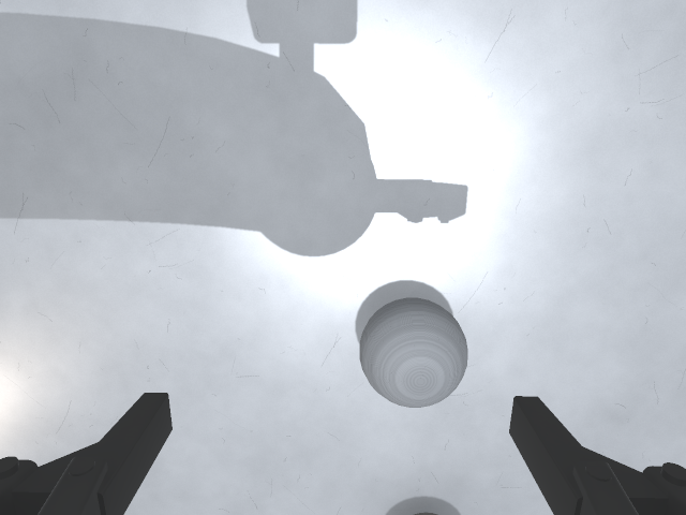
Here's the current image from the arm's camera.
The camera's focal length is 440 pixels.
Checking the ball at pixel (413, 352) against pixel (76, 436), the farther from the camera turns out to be pixel (76, 436).
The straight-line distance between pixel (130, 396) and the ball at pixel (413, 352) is 22.1 cm.
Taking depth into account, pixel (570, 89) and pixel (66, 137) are 30.6 cm apart.
